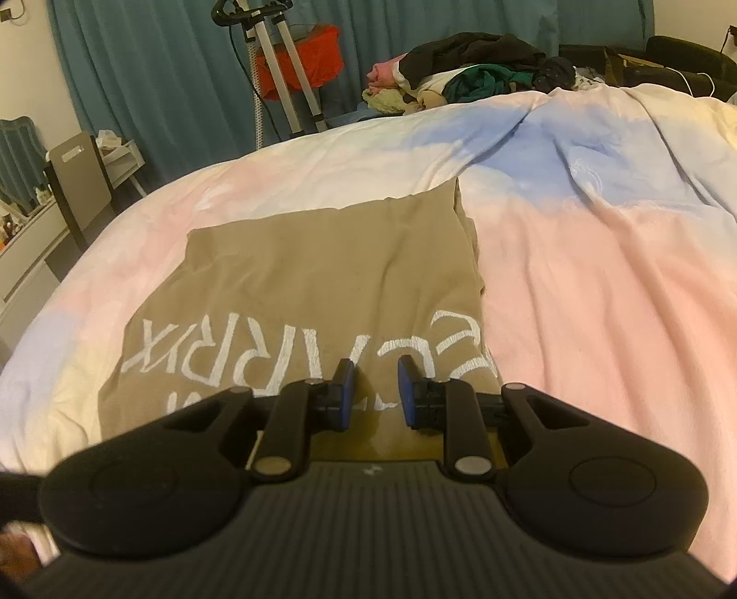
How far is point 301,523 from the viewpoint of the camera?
0.044 metres

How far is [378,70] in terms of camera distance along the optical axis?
1.113 m

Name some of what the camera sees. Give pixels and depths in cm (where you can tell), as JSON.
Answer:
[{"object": "tan T-shirt", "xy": [318, 272]}, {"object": "metal stand", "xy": [276, 70], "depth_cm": 83.9}, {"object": "pastel bed cover", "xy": [576, 277], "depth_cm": 19.7}]

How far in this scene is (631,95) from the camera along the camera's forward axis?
0.359m

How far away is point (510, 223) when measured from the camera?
0.251 m

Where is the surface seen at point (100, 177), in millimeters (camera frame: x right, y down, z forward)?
(-1170, -477, 1058)

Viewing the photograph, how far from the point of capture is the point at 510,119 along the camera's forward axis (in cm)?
37.6

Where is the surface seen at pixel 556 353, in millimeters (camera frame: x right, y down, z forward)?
(98, 35, 164)

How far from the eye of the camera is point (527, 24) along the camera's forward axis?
1043 mm

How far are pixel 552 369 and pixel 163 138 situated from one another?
1939 millimetres

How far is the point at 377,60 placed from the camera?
4.137ft

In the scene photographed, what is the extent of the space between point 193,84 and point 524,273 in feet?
5.656

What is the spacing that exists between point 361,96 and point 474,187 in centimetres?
131.3

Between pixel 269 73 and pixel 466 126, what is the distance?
0.851m

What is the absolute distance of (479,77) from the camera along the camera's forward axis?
2.960ft

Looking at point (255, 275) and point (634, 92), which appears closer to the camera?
point (255, 275)

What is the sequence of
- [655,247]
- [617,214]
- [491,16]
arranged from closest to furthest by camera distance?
[655,247] < [617,214] < [491,16]
